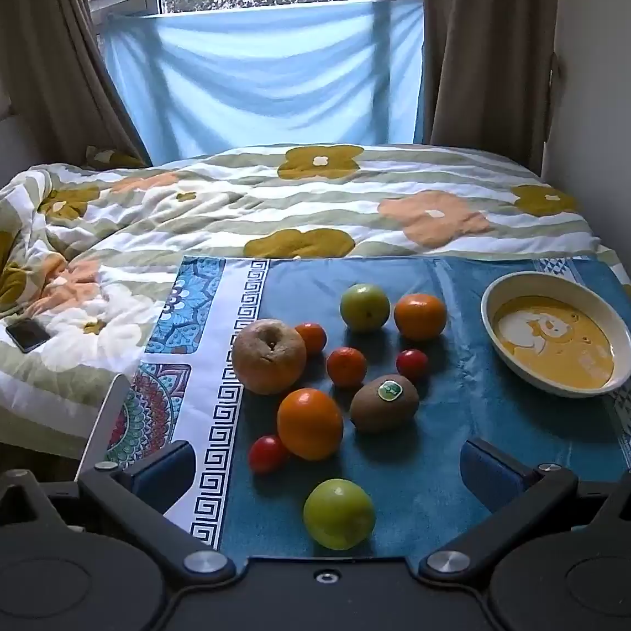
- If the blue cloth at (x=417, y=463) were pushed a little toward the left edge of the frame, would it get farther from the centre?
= no
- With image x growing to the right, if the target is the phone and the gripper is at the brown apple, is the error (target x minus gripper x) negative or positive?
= negative
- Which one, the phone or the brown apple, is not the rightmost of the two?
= the phone
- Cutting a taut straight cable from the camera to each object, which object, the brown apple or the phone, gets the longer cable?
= the phone
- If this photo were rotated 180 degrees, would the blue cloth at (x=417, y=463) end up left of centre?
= yes
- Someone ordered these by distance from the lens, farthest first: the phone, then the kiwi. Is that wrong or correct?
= correct
